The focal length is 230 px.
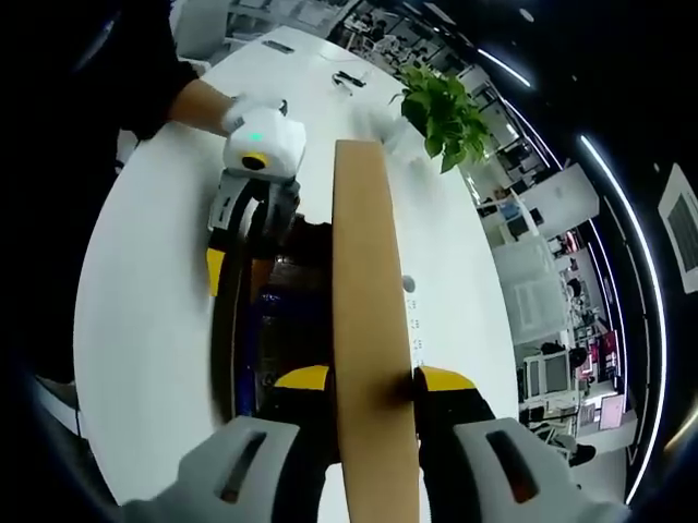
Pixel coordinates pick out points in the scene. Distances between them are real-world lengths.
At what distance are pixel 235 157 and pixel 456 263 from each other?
63.1 cm

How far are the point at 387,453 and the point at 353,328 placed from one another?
0.07m

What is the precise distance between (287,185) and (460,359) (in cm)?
53.5

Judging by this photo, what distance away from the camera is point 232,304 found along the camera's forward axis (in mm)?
267

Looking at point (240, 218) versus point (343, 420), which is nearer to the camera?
point (343, 420)

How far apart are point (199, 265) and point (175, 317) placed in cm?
8.0

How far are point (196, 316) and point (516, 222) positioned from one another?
12.944ft

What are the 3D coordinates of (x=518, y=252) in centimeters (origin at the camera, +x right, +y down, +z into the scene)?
(72.2, -5.9, 89.2)

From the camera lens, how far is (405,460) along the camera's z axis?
0.08 metres

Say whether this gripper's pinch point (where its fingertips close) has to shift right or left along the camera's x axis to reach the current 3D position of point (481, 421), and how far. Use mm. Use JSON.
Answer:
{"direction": "right", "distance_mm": 29}

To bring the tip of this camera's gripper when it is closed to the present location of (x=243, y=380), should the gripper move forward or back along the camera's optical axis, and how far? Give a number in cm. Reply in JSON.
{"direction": "forward", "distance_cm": 6.6}

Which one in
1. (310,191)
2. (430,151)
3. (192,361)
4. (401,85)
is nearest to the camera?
(192,361)

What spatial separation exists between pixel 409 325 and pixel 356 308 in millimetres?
353

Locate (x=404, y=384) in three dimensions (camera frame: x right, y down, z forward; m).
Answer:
(0.020, 0.058, 0.101)

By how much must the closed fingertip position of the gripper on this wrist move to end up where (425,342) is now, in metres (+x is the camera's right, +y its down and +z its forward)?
(0.120, 0.108, 0.323)

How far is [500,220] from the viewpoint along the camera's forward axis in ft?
10.76

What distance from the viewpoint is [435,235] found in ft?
2.08

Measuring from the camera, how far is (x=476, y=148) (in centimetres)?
51.9

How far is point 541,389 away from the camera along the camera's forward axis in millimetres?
1504

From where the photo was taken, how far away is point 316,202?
413 mm

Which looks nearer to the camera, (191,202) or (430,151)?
(191,202)

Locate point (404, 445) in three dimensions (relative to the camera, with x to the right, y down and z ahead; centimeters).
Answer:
(2.0, 8.7, 8.4)

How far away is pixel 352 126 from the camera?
61.2 centimetres

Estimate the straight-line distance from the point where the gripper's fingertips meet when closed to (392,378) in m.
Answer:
0.03

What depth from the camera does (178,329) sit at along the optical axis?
21.0 centimetres

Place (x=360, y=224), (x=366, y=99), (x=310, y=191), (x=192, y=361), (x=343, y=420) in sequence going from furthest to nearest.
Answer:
1. (x=366, y=99)
2. (x=310, y=191)
3. (x=192, y=361)
4. (x=360, y=224)
5. (x=343, y=420)

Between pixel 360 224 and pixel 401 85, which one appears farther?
pixel 401 85
